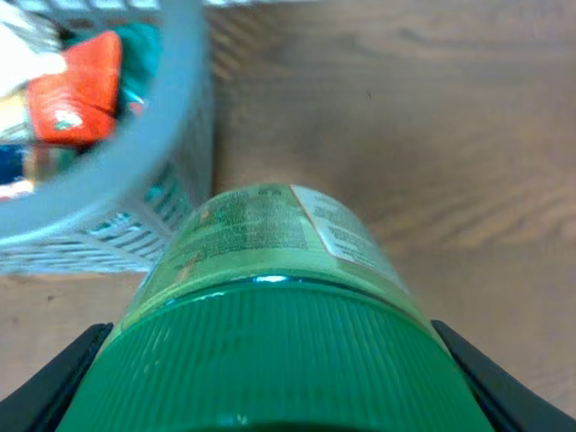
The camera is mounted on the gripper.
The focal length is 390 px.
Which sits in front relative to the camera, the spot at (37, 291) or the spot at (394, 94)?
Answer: the spot at (37, 291)
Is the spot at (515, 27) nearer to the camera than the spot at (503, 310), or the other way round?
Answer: the spot at (503, 310)
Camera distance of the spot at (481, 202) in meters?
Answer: around 0.42 m
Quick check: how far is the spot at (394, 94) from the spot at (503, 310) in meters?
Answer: around 0.26 m
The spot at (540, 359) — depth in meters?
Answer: around 0.37 m
